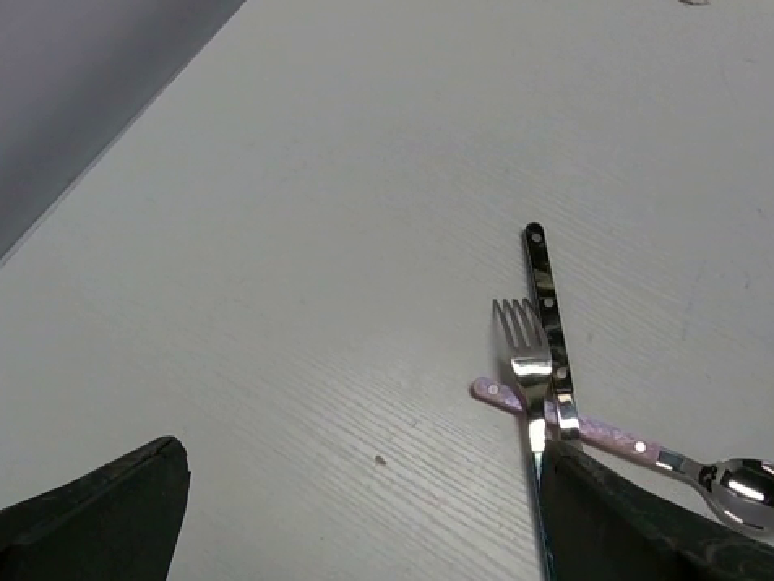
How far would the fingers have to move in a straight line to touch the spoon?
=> Roughly 30.4 centimeters.
